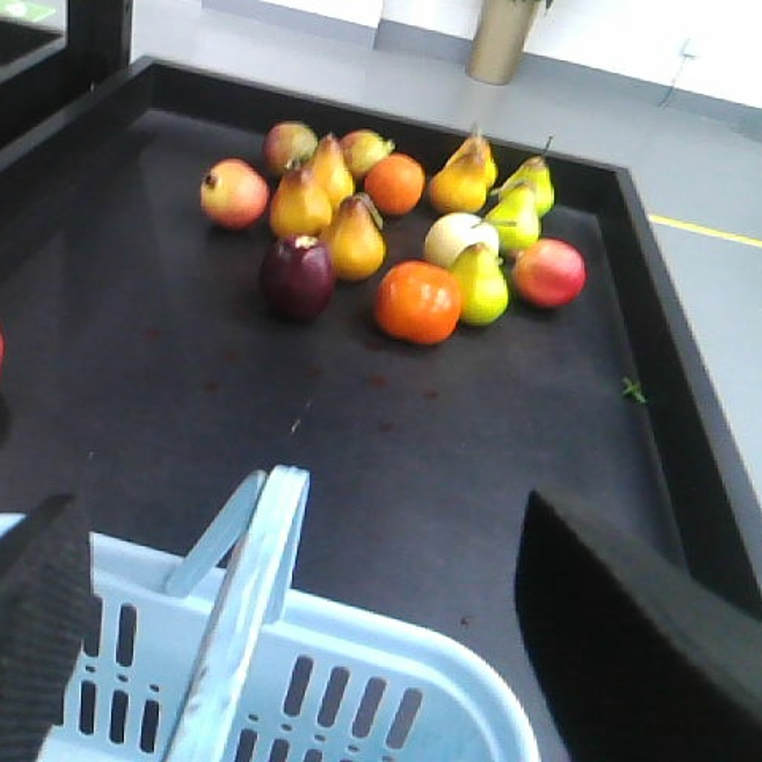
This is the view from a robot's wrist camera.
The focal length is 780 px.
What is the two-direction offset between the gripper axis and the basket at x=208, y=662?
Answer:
left 2.5 cm; down 7.8 cm
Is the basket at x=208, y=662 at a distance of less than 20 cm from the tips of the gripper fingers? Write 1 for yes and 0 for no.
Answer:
1
